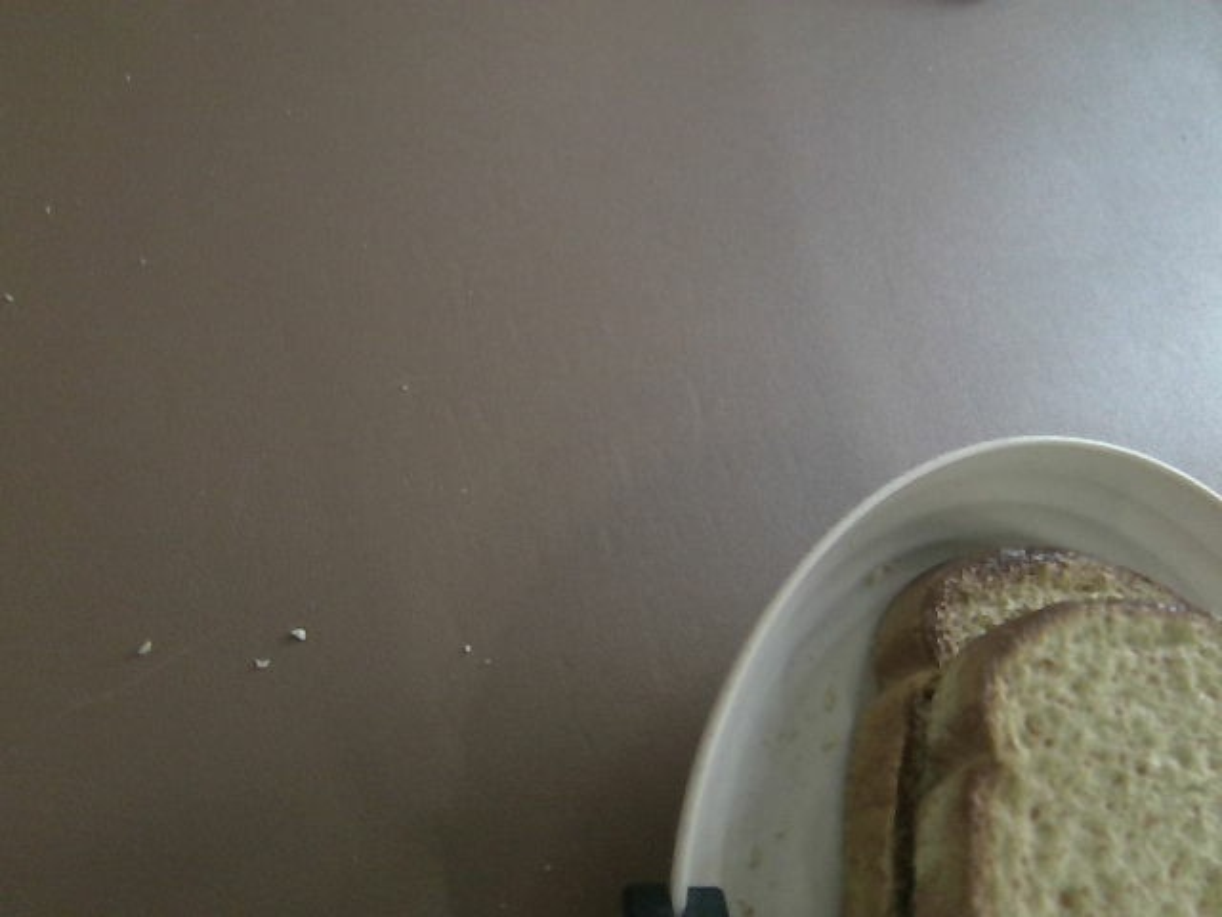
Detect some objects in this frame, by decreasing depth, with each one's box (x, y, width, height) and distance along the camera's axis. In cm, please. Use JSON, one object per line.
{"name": "brown bread slice", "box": [844, 548, 336, 369], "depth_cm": 18.8}
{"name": "white bowl", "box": [672, 437, 550, 480], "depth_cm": 17.7}
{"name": "brown bread slice", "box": [913, 602, 309, 315], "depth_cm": 16.3}

